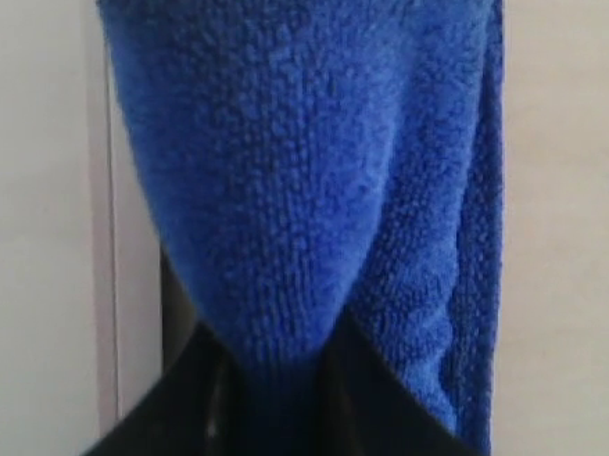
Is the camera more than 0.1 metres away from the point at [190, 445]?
No.
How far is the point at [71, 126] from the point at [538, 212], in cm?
10.1
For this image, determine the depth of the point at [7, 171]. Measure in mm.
133
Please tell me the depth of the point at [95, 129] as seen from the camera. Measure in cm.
13.3
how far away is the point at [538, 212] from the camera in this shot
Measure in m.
0.154
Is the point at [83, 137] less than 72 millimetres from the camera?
No.
